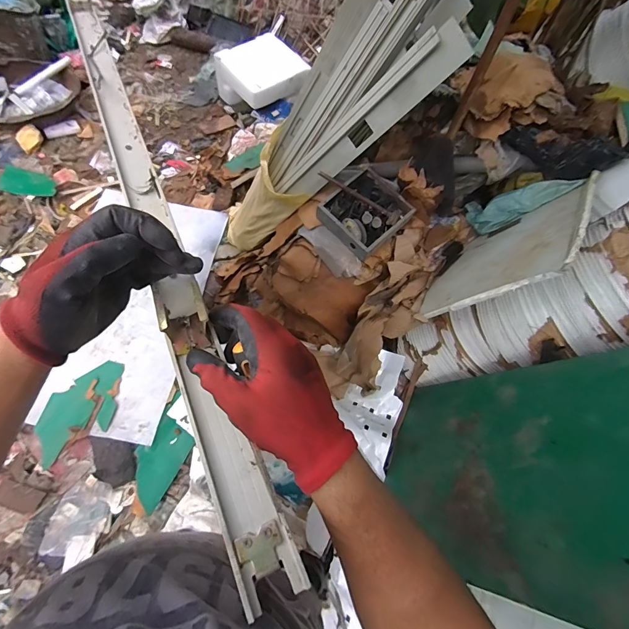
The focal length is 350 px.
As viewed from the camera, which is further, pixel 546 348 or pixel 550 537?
pixel 546 348

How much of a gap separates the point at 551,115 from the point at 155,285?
1398mm

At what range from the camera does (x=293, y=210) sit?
1407 millimetres

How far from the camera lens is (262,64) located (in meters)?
2.207

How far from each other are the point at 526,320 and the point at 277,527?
1.106 m

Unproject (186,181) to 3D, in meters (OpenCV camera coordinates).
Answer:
(-0.756, -0.789, 2.031)

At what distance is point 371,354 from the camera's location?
1.190 m

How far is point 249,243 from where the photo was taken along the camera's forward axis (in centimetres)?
163.8

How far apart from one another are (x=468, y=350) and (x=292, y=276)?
0.688 metres

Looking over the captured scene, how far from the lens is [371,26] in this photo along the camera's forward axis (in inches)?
37.53

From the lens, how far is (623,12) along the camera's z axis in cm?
126.9

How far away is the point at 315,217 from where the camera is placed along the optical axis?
4.213ft

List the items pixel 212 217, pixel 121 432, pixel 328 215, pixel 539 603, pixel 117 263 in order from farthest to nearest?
pixel 212 217
pixel 121 432
pixel 328 215
pixel 539 603
pixel 117 263

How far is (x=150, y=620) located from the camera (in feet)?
0.930

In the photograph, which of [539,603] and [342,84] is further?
[342,84]

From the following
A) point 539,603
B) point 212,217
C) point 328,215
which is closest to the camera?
point 539,603

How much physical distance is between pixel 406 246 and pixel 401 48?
58.9 centimetres

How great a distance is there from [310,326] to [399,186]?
63.6 cm

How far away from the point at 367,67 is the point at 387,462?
1319 millimetres

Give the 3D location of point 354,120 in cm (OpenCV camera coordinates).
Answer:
(12.0, -59.4, 107.0)

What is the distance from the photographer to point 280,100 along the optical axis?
7.331ft

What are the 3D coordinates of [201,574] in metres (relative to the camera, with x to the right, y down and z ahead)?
(-0.109, 0.247, 0.341)

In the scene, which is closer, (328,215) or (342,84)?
(342,84)
